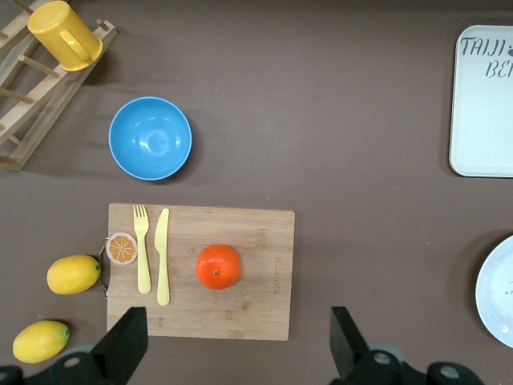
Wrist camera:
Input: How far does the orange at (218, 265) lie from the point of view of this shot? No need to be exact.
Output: 50 cm
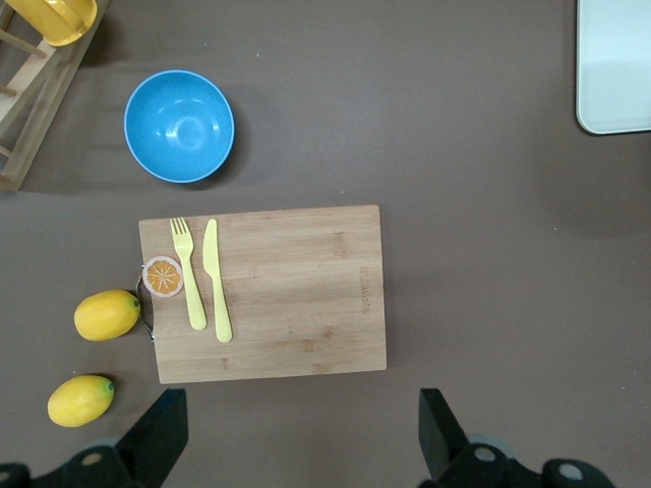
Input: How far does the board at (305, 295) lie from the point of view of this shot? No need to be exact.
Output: 55 cm
